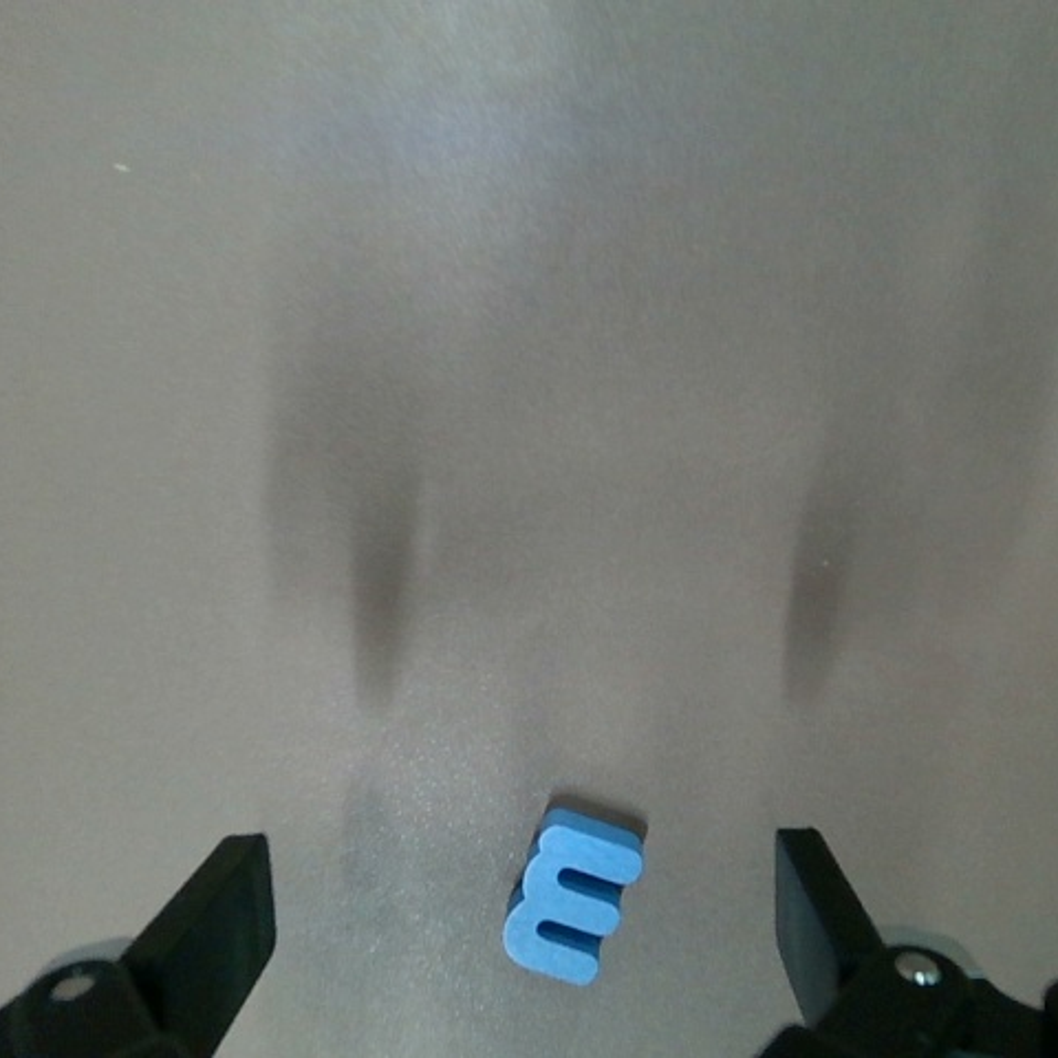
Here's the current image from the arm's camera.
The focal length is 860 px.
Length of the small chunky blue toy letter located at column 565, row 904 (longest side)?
3.7 cm

